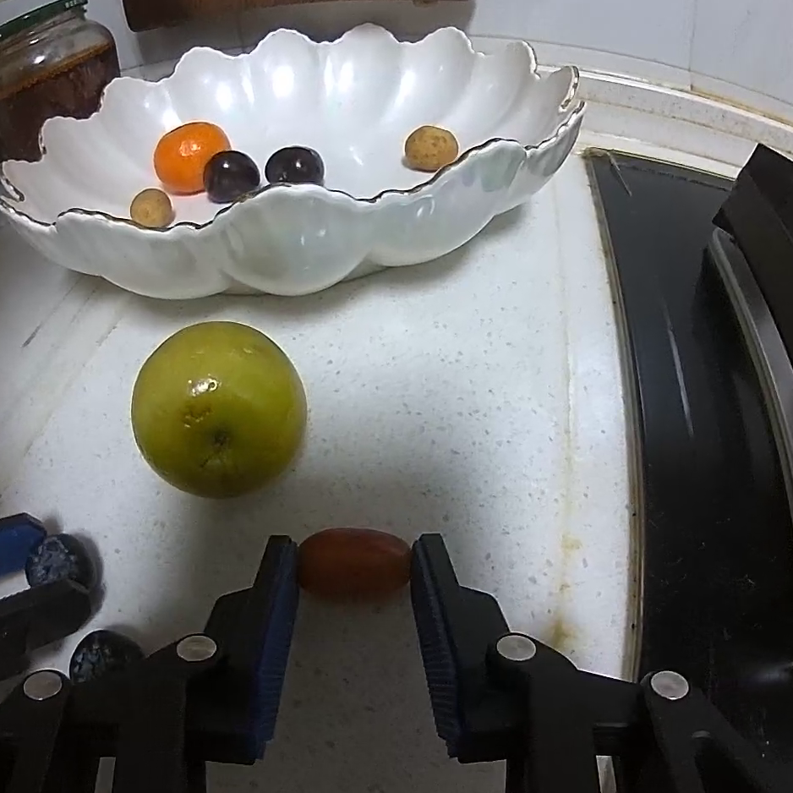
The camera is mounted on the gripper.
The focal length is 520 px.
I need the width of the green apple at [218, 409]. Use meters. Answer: 0.047 meters
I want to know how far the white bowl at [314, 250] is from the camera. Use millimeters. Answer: 149 millimeters
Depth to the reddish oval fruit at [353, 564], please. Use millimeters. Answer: 120 millimeters
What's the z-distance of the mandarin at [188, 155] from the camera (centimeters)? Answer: 24.3 centimeters
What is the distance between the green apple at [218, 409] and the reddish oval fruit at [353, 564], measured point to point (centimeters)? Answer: 4.9 centimeters
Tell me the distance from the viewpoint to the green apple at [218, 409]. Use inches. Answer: 4.8 inches
